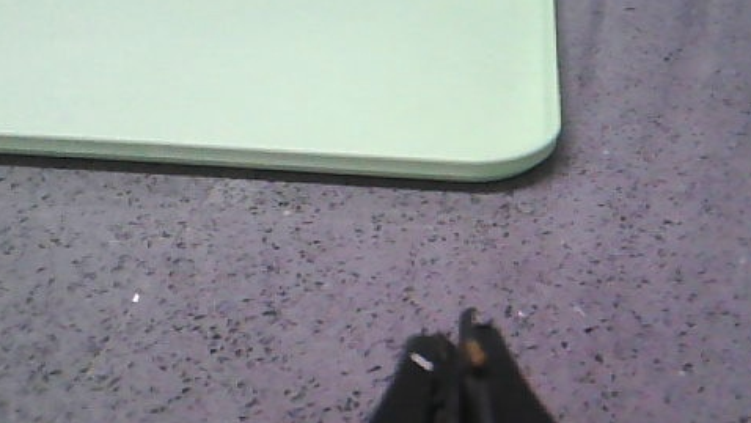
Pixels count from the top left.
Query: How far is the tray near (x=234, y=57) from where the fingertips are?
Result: 11.8 inches
